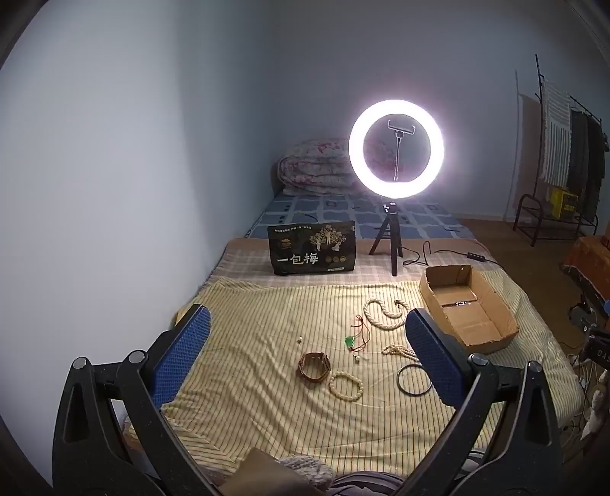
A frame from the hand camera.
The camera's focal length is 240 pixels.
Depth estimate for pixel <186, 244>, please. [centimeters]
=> 56.4 centimeters or so.
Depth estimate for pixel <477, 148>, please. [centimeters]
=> 155.0 centimeters or so.
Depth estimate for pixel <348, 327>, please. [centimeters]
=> 47.8 centimeters or so.
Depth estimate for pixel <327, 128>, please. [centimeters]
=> 166.1 centimeters or so.
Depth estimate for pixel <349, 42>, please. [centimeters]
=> 131.2 centimeters or so.
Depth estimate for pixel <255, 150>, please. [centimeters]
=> 106.2 centimeters or so.
